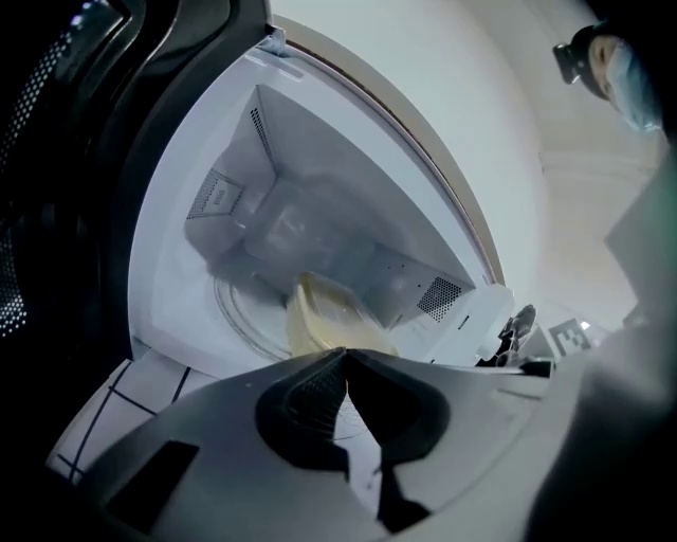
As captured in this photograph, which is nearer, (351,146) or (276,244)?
(351,146)

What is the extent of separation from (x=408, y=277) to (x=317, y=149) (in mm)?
238

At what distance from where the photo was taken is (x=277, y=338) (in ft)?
0.508

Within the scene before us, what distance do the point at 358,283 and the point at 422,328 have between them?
20.0cm

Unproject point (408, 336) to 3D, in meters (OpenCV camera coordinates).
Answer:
(0.102, 0.099, 0.219)

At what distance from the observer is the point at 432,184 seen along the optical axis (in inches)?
3.98

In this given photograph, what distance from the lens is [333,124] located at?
7.2 centimetres

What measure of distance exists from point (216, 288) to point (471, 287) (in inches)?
12.15

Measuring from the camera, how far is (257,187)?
24.9 centimetres

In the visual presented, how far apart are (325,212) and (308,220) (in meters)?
0.042

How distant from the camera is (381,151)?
8.4 centimetres

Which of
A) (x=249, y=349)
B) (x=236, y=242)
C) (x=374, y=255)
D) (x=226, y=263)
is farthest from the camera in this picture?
(x=374, y=255)

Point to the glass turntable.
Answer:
[235, 310]

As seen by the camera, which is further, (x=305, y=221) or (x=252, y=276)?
(x=305, y=221)

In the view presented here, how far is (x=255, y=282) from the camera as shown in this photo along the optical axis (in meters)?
0.228

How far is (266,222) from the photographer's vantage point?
1.036ft

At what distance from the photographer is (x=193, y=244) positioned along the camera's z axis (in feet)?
0.461

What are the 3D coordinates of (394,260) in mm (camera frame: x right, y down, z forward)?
(110, -20, 319)
